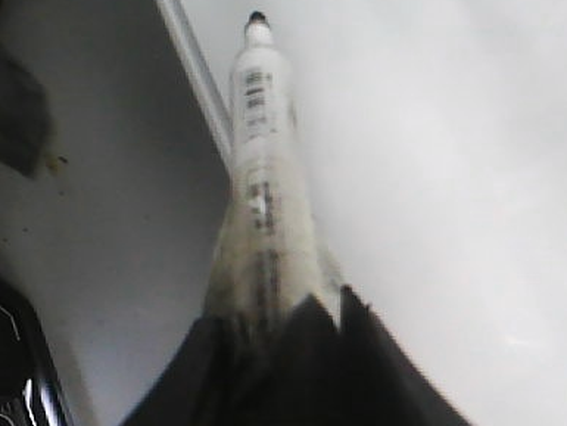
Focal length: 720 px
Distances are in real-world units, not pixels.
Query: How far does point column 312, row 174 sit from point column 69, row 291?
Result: The Euclidean distance from point column 69, row 291 to point column 312, row 174 measures 74.5 cm.
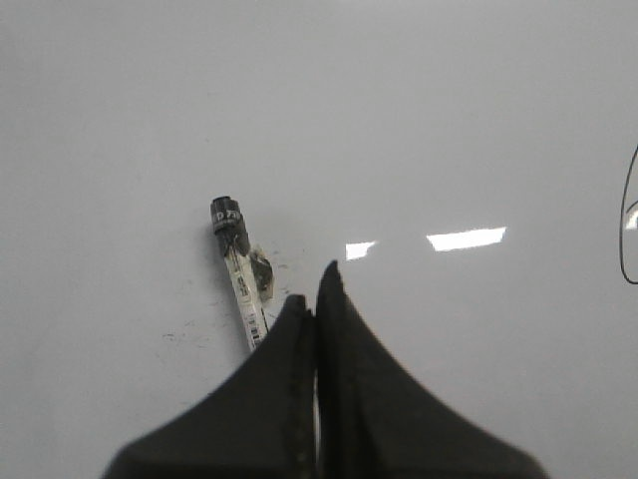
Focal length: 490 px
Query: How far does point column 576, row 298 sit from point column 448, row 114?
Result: The Euclidean distance from point column 448, row 114 to point column 576, row 298 measures 16.0 cm.
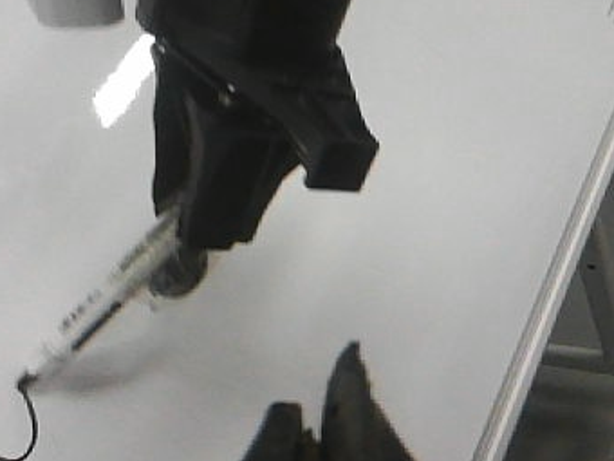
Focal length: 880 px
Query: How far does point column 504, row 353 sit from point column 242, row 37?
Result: The Euclidean distance from point column 242, row 37 to point column 504, row 353 measures 29.1 cm.
